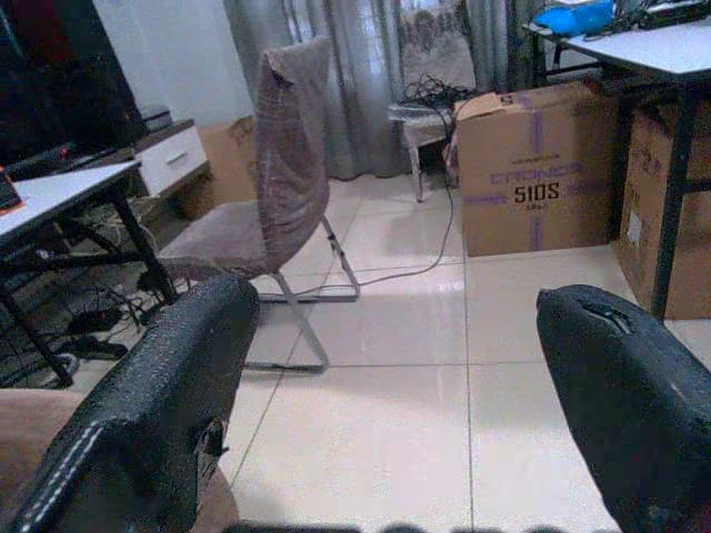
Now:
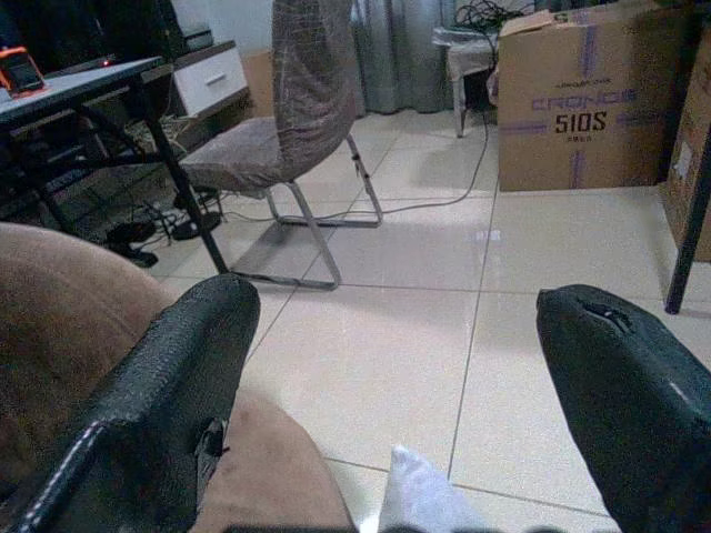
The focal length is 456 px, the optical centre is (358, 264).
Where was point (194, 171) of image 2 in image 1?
[173, 265]
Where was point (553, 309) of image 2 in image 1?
on the gripper
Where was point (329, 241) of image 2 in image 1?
[310, 319]
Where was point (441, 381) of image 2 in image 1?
[445, 465]
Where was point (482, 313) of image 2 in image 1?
[473, 387]
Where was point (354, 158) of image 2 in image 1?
[330, 237]
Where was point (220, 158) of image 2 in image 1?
[200, 251]
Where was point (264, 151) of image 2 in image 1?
[246, 243]
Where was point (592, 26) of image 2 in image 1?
[538, 111]
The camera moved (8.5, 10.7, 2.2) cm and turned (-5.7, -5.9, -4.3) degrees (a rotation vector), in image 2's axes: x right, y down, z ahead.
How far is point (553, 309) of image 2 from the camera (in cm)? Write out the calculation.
In image 1: it moves with the camera, so can't triangulate
Depth ≈ 9.3 cm
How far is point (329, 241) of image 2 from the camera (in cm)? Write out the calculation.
In image 1: (310, 319)
Lens distortion: small
Without the rotation = (310, 319) rotated by (5.7, 5.9, 4.3) degrees = (355, 271)
Parallax in y = 271 − 241 = 30 px
Pixels from centre = 271 − 264 = 7 px
Depth = (focal length × move down − pixels from centre × move ahead) ÷ parallax = (456 × 10.7 − 7 × 2.2) ÷ 30 = (4879.2 − 15.4) ÷ 30 = 4863.8 ÷ 30 = 162.1 cm
